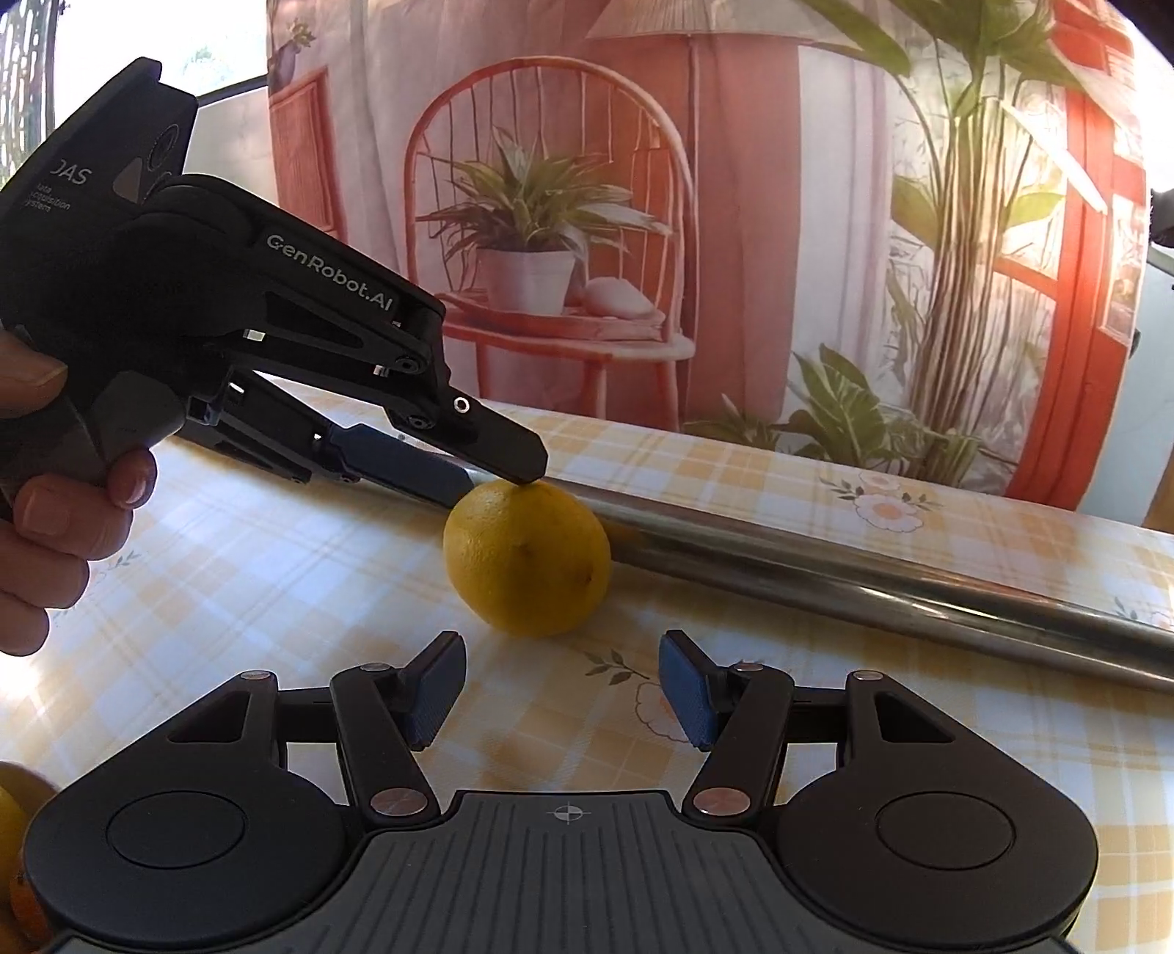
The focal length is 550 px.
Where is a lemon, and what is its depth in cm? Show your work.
Location: (527, 555)
Opposite edges: (445, 558), (610, 558)
Size in the image = 610 - 445 = 165 px
Real size ~ 5.6 cm
Depth = focal length * real size / size in the image = 550 * 5.6 / 165 = 18.7 cm
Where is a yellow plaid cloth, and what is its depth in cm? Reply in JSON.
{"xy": [242, 568], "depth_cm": 23.7}
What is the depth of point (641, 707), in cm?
17.0
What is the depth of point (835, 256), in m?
0.46
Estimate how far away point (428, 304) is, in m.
0.12
